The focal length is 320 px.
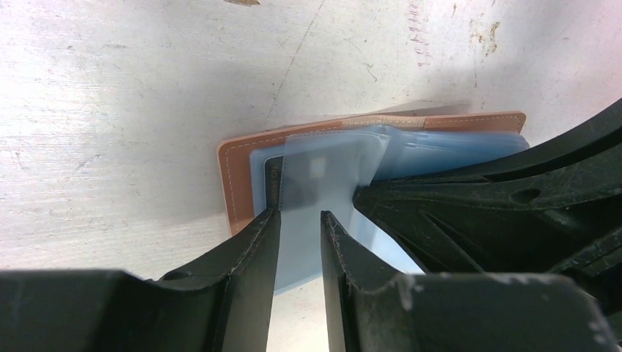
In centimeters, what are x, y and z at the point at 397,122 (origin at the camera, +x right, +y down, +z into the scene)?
(4.3, -2.8, 15.5)

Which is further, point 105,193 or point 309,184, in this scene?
point 309,184

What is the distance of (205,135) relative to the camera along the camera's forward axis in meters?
0.13

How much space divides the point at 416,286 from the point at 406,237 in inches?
5.35

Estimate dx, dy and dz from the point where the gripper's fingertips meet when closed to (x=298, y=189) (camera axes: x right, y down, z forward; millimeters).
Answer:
(0, -12, 5)

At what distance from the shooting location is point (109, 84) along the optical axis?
0.350ft

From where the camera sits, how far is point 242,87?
0.12 metres

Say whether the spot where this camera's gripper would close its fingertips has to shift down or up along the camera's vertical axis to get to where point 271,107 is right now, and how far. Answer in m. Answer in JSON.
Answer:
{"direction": "up", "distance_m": 0.047}

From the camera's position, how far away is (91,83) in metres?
0.10

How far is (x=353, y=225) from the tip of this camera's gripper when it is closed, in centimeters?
5.2

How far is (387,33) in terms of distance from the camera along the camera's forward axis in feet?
0.45

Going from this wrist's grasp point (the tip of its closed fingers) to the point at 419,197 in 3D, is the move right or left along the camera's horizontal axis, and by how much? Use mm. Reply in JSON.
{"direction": "right", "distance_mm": 56}

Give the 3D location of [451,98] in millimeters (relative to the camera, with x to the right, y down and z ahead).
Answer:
(77, -44, 171)

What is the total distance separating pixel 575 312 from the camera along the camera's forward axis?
0.03 m

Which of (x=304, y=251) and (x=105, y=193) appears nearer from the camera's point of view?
(x=105, y=193)

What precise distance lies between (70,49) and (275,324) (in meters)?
0.20

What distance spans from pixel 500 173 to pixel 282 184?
0.312 feet

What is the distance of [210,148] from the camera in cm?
13.4

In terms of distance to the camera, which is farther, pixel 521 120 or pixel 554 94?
pixel 554 94

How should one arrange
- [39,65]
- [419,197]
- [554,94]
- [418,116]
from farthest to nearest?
[554,94] → [418,116] → [419,197] → [39,65]

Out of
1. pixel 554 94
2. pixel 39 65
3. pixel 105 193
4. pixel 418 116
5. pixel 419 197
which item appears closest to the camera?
pixel 39 65

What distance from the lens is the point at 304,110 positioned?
0.462 feet

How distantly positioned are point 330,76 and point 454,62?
0.07 m

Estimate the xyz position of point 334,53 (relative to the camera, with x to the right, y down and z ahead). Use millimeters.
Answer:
(11, -53, 132)

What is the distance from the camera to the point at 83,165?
0.12 meters

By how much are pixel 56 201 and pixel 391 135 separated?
0.14 m

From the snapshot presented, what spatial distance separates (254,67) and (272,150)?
3.5 centimetres
